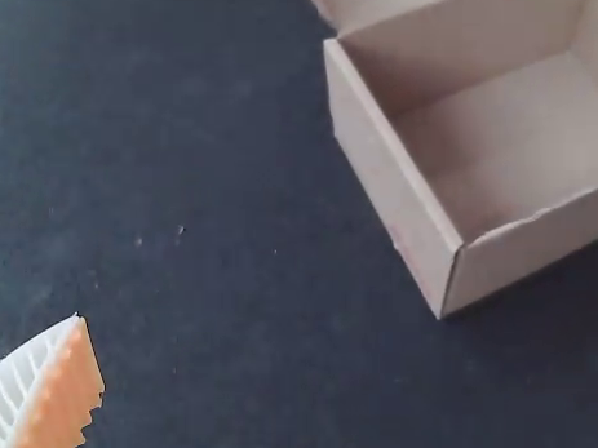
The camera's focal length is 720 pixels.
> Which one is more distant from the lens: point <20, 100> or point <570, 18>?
I think point <20, 100>.
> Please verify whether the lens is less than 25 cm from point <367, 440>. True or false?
false
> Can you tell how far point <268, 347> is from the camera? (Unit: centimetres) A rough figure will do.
Around 36 cm.
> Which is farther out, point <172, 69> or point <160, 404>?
Point <172, 69> is further away.
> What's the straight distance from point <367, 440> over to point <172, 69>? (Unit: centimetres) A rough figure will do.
Just about 26 cm.
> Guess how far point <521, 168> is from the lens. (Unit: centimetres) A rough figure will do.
Maybe 39 cm.
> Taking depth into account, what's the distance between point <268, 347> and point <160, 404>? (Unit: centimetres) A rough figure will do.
Close to 6 cm.
